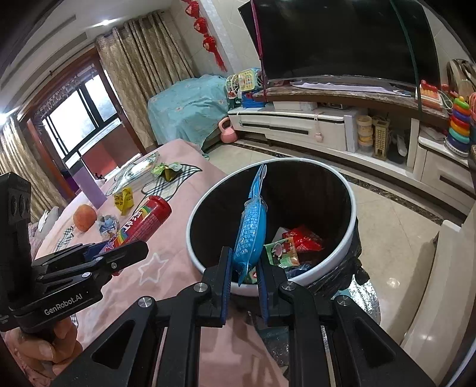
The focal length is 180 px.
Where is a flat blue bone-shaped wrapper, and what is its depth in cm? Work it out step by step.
Pixel: (251, 226)
Edge pixels: (240, 222), (266, 228)
Apparent span = sqrt((266 - 240)^2 + (228 - 222)^2) = 27 px
Physical span: about 1.8 cm
Distance = focal length * physical span / apparent span = 180 * 1.8 / 27 = 12.0 cm
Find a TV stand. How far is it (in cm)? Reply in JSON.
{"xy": [312, 119], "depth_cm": 92.0}
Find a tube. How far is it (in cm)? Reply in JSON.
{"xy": [142, 223], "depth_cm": 14.9}
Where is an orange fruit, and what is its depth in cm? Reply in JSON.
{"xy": [84, 217], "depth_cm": 42.8}
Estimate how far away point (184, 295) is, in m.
0.072
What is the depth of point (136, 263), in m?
0.250
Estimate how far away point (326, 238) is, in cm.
26.5
